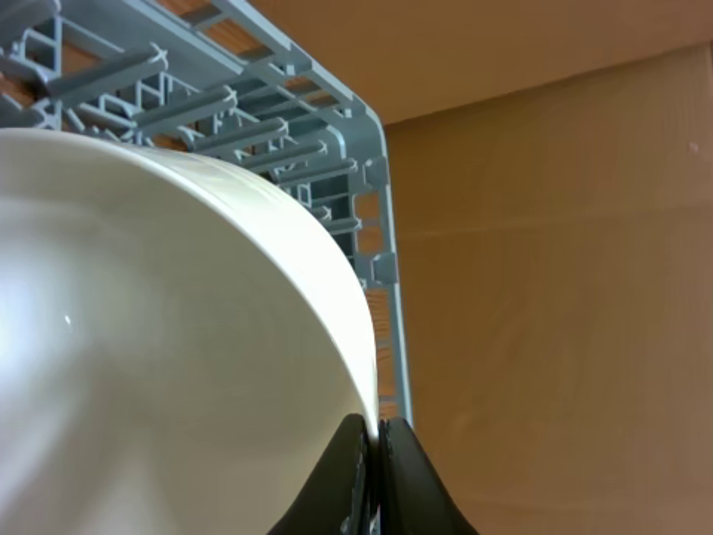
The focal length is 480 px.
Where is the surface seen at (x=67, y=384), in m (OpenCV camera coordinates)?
(-0.083, 0.034, 0.141)

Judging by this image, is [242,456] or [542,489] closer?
[242,456]

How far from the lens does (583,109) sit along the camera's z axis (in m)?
0.64

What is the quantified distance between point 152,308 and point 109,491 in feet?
0.17

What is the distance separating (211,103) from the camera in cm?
27.8

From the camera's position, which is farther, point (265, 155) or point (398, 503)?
point (265, 155)

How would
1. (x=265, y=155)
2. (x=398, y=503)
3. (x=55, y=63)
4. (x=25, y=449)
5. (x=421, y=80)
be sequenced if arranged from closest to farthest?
(x=398, y=503) < (x=25, y=449) < (x=55, y=63) < (x=265, y=155) < (x=421, y=80)

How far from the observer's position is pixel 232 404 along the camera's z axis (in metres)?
0.15

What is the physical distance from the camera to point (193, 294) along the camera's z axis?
0.473ft

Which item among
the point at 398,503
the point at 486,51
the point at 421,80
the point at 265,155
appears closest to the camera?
the point at 398,503

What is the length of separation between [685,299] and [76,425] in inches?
25.55

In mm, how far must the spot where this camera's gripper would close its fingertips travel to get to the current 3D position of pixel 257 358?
60

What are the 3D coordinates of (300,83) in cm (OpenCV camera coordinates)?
(-4.5, -14.8, 39.0)

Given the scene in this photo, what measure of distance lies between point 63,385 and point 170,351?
0.03m

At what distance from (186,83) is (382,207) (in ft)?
0.66

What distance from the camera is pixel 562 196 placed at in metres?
0.64

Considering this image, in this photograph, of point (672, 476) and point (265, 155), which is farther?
point (672, 476)

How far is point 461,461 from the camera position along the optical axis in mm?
677

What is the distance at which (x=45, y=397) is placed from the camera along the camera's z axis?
13.7 cm

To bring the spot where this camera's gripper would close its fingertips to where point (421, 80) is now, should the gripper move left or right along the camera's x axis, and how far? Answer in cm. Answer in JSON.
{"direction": "right", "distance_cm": 7.9}

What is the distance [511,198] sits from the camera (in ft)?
2.20

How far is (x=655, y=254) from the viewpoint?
589mm

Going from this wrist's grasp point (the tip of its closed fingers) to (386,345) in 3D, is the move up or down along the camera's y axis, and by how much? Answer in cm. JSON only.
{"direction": "down", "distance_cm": 3.9}

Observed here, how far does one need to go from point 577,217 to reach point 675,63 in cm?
22.6

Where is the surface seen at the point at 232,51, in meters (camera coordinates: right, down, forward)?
(-0.085, -0.149, 0.334)

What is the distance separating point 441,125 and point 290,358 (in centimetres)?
64.7

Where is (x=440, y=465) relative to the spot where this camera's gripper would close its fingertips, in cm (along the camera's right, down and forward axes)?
(11.8, 25.1, 59.4)
